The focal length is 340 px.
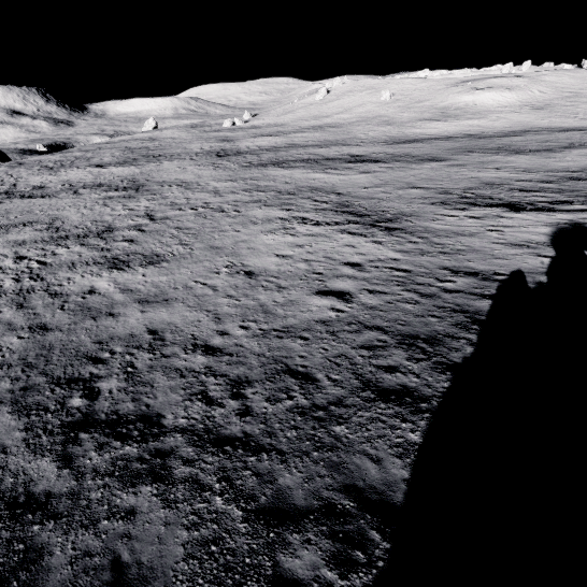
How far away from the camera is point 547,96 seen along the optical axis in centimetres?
7382

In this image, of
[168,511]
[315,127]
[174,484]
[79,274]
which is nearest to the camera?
[168,511]

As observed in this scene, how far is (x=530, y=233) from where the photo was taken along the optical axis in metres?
18.2

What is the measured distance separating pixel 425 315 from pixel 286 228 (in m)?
12.2

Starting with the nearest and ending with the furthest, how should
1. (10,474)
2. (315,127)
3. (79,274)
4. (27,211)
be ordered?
(10,474) < (79,274) < (27,211) < (315,127)

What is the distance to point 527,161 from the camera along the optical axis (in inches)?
1374

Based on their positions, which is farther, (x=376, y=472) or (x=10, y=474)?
(x=10, y=474)

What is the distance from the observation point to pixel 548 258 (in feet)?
50.4

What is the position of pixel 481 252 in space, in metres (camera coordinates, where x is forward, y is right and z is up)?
(16.60, 8.85, 1.94)

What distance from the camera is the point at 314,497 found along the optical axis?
20.0 feet

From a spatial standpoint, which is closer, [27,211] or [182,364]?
[182,364]

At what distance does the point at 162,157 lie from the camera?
193 ft

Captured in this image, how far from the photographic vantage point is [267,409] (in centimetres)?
851

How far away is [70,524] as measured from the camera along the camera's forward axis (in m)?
6.12

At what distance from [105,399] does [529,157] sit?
143 ft

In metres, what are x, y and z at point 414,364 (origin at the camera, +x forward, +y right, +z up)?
(9.53, 3.33, -1.98)

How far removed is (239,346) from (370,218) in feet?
48.4

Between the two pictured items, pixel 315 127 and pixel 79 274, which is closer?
pixel 79 274

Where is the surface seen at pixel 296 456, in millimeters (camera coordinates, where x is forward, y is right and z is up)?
(7025, 51, -3377)

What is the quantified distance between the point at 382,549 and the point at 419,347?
19.8ft

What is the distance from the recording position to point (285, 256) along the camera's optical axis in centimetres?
1805

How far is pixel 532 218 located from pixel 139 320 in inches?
855

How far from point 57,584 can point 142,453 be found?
2.62m
